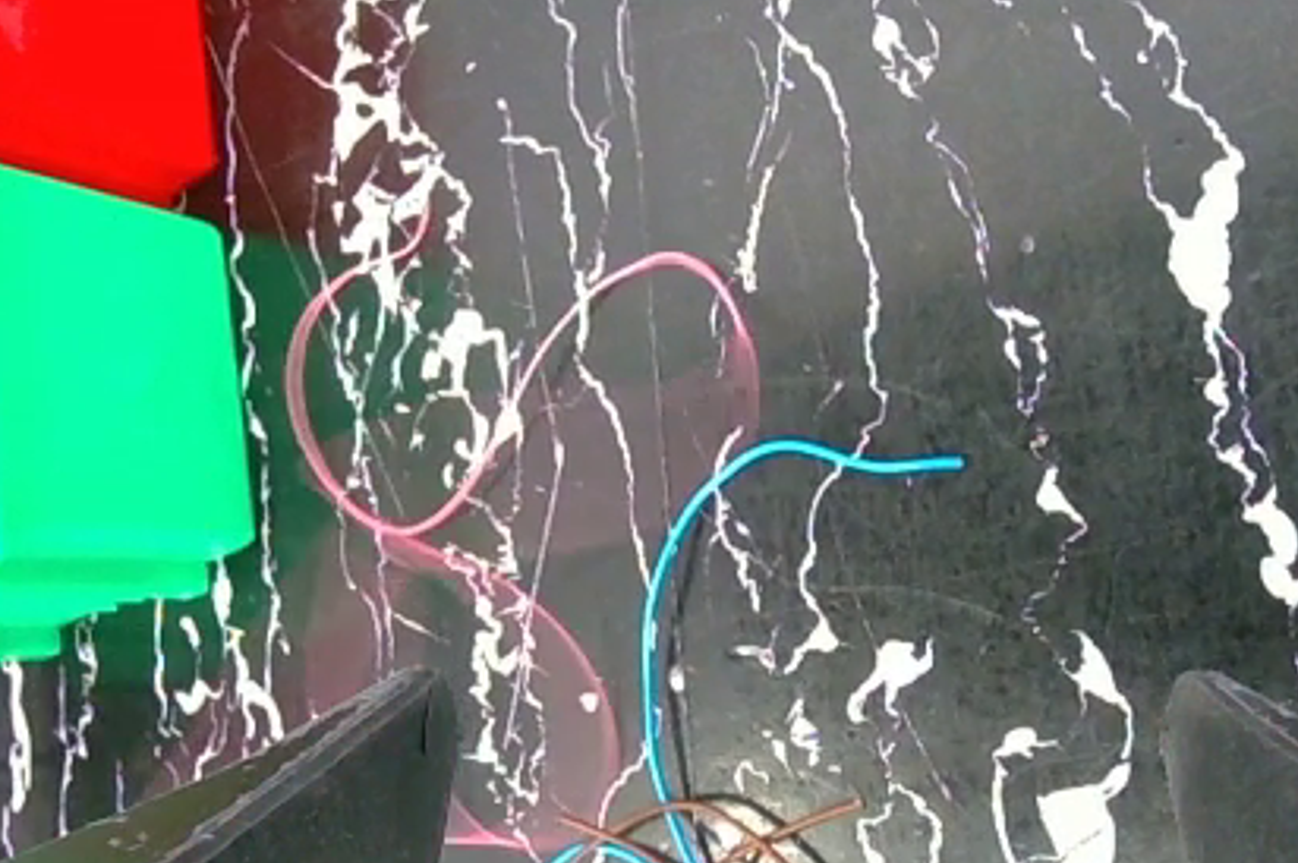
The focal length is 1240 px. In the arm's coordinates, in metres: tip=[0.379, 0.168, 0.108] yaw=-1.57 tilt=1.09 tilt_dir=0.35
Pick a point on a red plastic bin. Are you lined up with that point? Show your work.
Red plastic bin: pixel (42, 11)
Going straight down, the gripper lands at: (1090, 696)
Gap right in the picture ≈ -0.271 m
Gap up in the picture ≈ 0.189 m
Picture right, in the arm's axes = (cos(yaw), sin(yaw)) = (cos(-1.57), sin(-1.57)) = (0.001, -1.000)
Picture up, in the arm's axes = (-sin(yaw), cos(yaw)) = (1.000, 0.001)
Move = gap right * picture right + gap up * picture up = -0.271 * (0.001, -1.000) + 0.189 * (1.000, 0.001) = (0.189, 0.271) m
Target = tip + move = (0.379, 0.168) + (0.189, 0.271) = (0.568, 0.439) m
Distance to move = sqrt(0.189^2 + 0.271^2) = 0.330 m
Lined up (within 0.02 m)? 0.330 >= 0.02, so no
